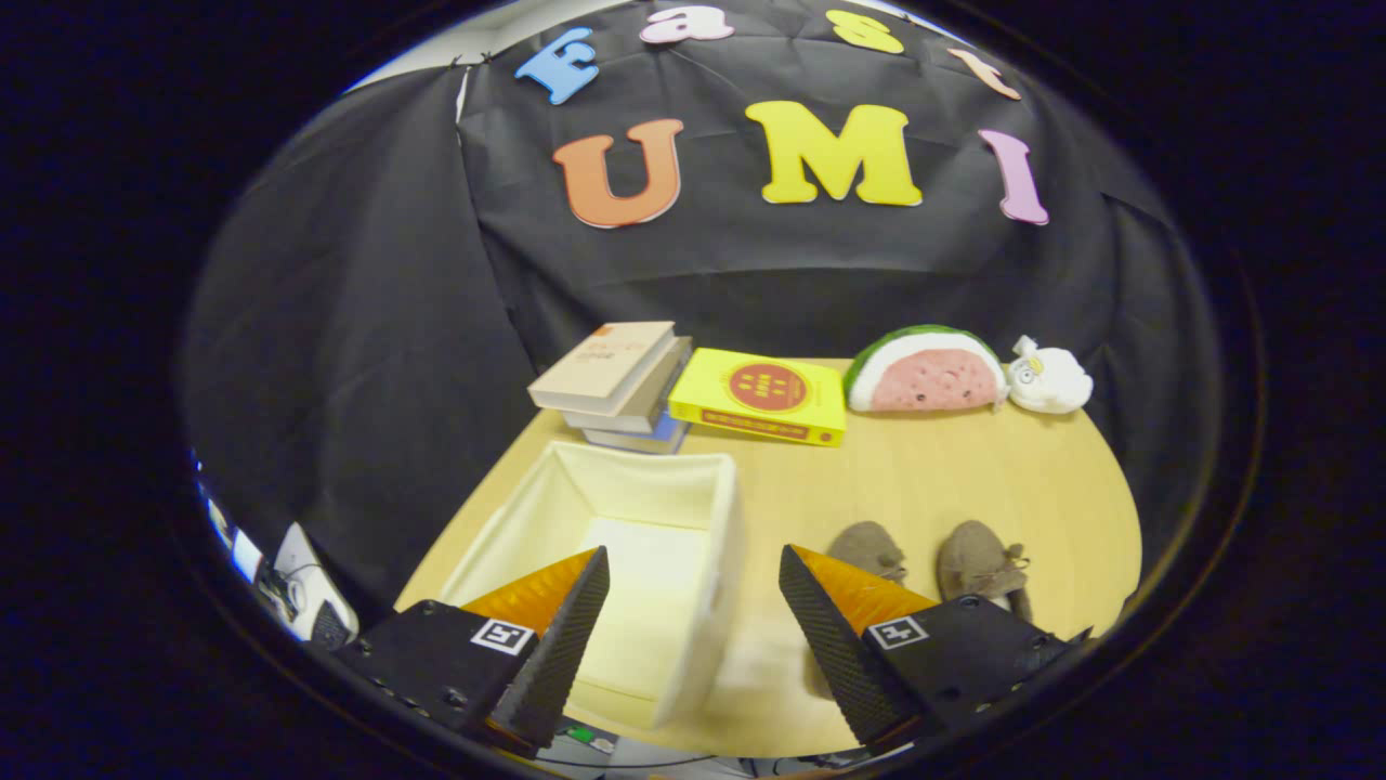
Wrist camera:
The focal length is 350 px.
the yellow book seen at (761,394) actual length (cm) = 26.9
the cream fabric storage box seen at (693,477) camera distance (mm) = 304
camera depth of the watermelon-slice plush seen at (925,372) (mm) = 471
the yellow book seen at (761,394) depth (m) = 0.538
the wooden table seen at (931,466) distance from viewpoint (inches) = 16.7
